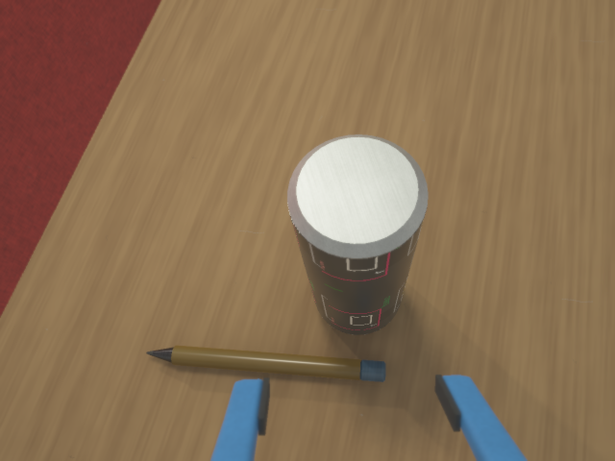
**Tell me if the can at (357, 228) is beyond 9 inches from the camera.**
No.

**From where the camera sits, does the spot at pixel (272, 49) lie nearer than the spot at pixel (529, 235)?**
No.

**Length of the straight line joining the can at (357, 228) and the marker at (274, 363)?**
5.3 inches.

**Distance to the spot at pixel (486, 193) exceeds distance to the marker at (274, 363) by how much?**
1.7 inches.

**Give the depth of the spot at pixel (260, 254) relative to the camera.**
12.8 inches.

